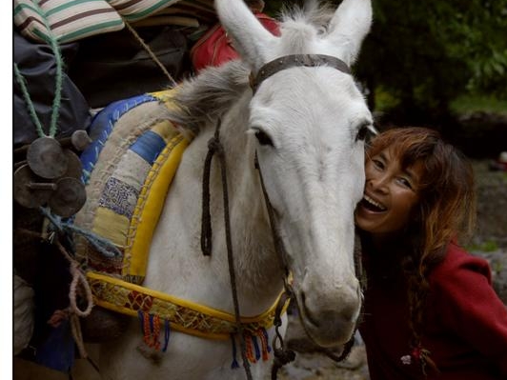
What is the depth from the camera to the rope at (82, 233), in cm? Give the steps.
Opposite edges: (39, 211), (121, 252)
True size across the line of sight ≈ 30.0 cm
Size in pixels = √((121 - 39)² + (252 - 211)²) = 92 px
Focal length ≈ 730 px
Distance = focal length × true size / size in pixels = 730 × 30.0 / 92 = 238.0 cm
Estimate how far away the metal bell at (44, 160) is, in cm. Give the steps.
Opposite edges: (47, 136), (47, 179)
True size across the line of sight ≈ 13.4 cm
Size in pixels = 179 - 136 = 43 px
Distance = focal length × true size / size in pixels = 730 × 13.4 / 43 = 227.5 cm
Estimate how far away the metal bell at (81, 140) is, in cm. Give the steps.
Opposite edges: (74, 131), (85, 148)
True size across the line of sight ≈ 6.6 cm
Size in pixels = √((85 - 74)² + (148 - 131)²) = 20 px
Distance = focal length × true size / size in pixels = 730 × 6.6 / 20 = 240.9 cm
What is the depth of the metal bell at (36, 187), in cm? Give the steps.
Opposite edges: (13, 177), (48, 201)
True size across the line of sight ≈ 13.3 cm
Size in pixels = √((48 - 13)² + (201 - 177)²) = 42 px
Distance = focal length × true size / size in pixels = 730 × 13.3 / 42 = 231.2 cm
